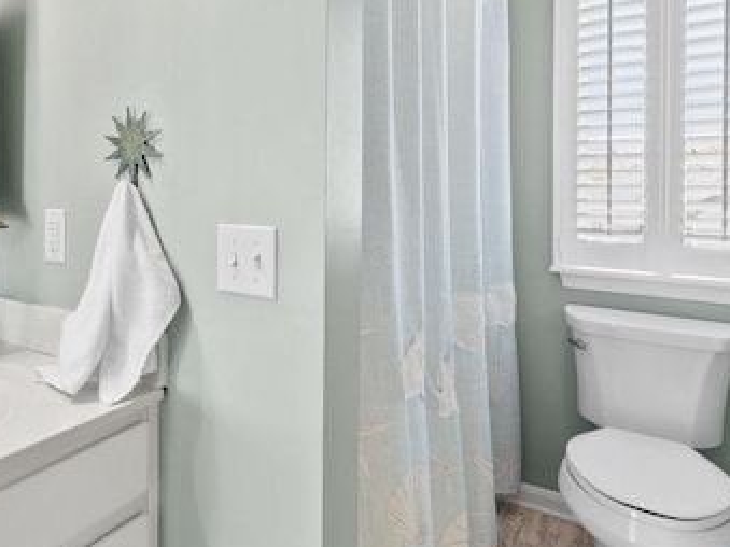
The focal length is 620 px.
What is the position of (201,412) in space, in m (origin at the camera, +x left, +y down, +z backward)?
(0.30, 0.25, -1.11)

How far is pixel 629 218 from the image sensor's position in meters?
2.38

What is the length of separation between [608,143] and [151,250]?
1845 millimetres

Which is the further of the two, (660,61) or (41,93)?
(660,61)

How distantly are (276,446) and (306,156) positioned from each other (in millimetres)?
485

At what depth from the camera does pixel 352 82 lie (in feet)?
3.30

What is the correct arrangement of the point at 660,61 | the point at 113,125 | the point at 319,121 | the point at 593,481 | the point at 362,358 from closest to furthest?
the point at 319,121 → the point at 113,125 → the point at 362,358 → the point at 593,481 → the point at 660,61

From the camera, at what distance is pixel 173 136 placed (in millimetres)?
1062

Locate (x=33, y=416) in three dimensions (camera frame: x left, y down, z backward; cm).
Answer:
(54, 24, -95)

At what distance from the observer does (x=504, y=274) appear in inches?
93.2

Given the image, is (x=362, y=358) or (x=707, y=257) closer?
(x=362, y=358)

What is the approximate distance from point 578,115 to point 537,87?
19 centimetres

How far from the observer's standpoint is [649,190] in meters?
2.34

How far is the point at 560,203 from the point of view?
2461 mm

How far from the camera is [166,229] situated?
1092mm

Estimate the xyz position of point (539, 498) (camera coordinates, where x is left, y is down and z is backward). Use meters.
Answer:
(-0.63, 0.84, -2.63)

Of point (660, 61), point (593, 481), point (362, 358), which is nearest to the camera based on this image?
point (362, 358)

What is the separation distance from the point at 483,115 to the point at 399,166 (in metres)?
0.85

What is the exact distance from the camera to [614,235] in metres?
2.41

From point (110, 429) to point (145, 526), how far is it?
0.21 metres

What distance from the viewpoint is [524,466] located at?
105 inches

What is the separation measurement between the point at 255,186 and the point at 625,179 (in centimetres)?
176

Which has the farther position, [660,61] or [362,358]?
[660,61]
